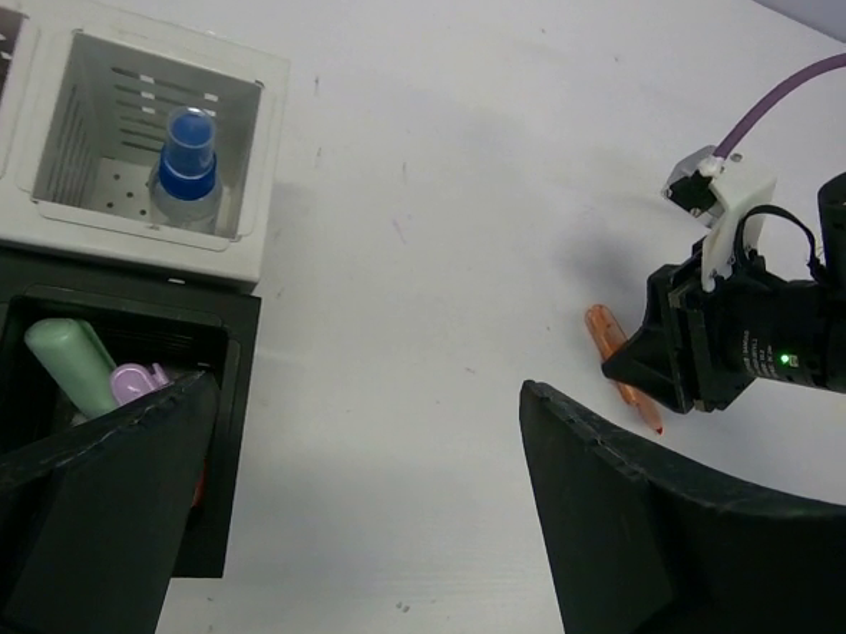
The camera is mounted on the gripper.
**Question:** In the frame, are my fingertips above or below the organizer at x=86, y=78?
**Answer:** below

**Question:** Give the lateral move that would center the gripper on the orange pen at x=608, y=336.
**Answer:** right by 17.6 cm

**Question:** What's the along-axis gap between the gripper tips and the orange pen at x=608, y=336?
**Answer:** 19.0 cm

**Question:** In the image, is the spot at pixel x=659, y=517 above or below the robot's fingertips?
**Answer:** below

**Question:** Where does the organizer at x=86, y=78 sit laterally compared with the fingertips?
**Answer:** left by 12.4 cm

